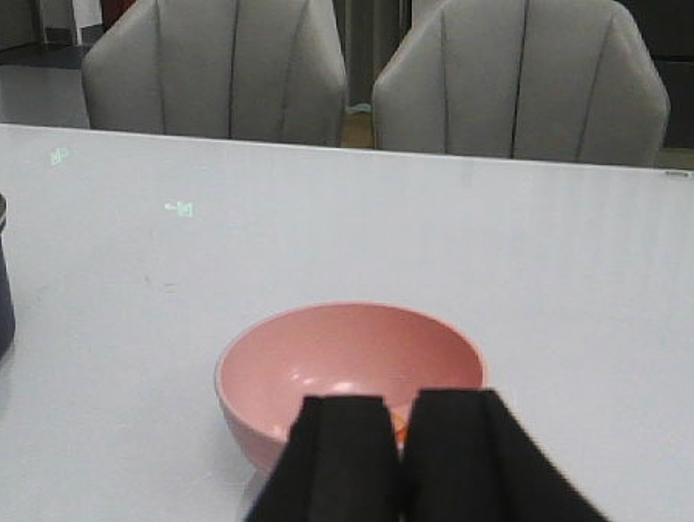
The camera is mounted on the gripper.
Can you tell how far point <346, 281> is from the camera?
about 23.8 in

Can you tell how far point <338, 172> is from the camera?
about 33.7 in

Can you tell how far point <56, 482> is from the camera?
about 15.5 in

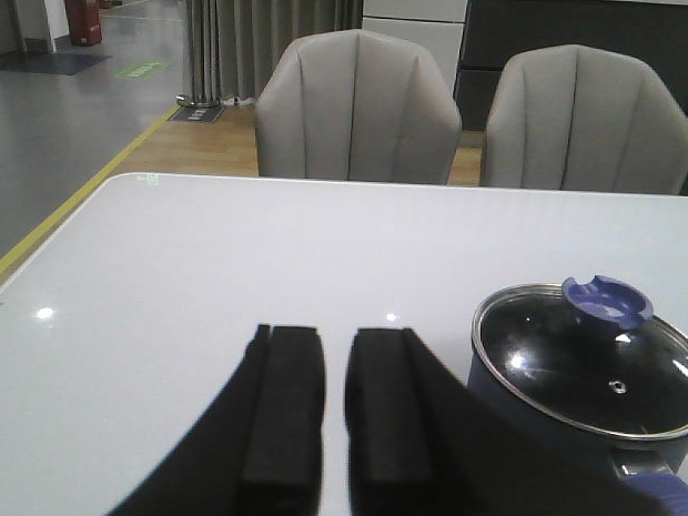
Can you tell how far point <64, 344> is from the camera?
about 20.8 in

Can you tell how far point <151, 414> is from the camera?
about 18.1 in

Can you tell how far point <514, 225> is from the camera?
about 31.6 in

